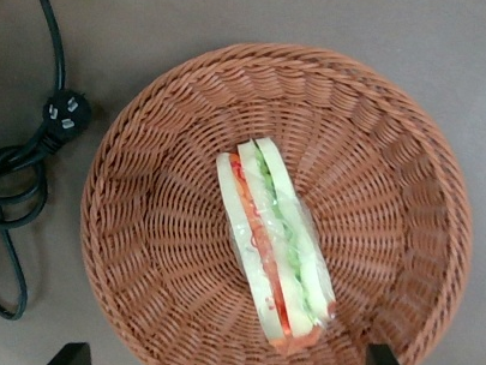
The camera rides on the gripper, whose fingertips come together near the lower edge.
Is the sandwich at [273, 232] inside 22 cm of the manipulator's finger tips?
Yes

